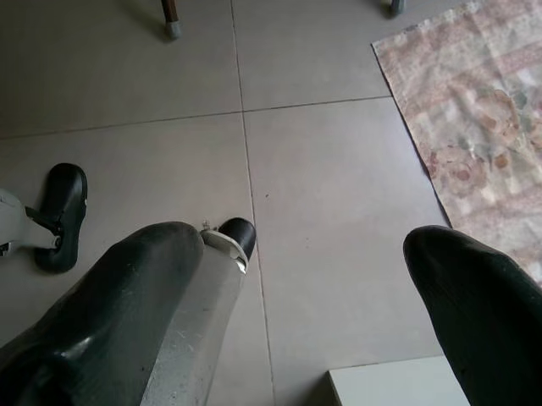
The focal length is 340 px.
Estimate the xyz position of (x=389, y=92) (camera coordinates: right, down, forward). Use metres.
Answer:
(0.233, -0.213, 0.672)

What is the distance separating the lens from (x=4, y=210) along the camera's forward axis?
1.411ft

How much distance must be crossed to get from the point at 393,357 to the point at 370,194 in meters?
0.31

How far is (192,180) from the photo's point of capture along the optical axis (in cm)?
65.5

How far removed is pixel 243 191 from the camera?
655 mm

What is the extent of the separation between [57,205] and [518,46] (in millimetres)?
934

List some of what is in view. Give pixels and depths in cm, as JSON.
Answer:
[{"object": "patterned mat", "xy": [473, 109], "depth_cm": 66.9}]

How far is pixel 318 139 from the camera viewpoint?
0.66m

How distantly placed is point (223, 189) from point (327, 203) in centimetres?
19.9

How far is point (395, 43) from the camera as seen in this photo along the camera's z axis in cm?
67.5

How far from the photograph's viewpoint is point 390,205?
0.66 meters

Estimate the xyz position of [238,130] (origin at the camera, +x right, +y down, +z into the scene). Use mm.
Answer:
(-63, -135, 660)

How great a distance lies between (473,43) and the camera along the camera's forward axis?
67.6cm

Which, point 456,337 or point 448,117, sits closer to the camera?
point 456,337

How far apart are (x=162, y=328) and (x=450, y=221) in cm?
68.5

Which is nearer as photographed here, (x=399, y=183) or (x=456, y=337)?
(x=456, y=337)

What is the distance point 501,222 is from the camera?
0.66 m
